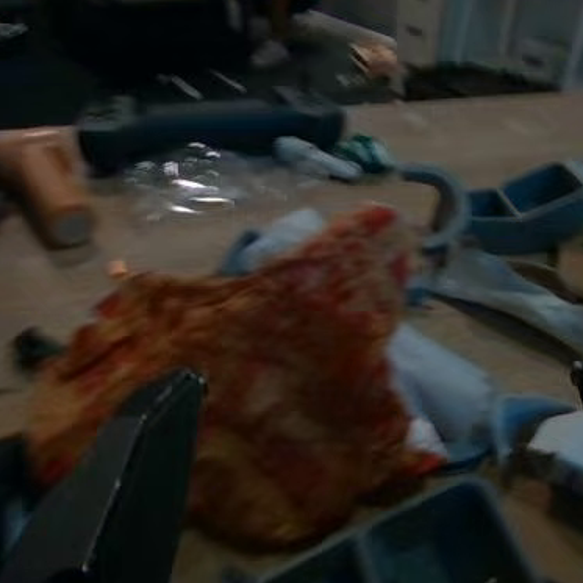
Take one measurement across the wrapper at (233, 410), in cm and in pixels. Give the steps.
Real size ≈ 10.1 cm
Edges: (199, 276), (270, 549)
Apparent size = sqrt((270 - 199)^2 + (549 - 276)^2) = 282 px
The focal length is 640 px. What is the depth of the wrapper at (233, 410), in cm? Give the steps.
Distance from the camera = focal length * real size / apparent size = 640 * 10.1 / 282 = 22.9 cm
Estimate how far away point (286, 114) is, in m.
0.47
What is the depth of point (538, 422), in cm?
24.8
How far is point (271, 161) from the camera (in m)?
0.47
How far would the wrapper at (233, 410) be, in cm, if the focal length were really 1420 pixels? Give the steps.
Distance from the camera = focal length * real size / apparent size = 1420 * 10.1 / 282 = 50.9 cm
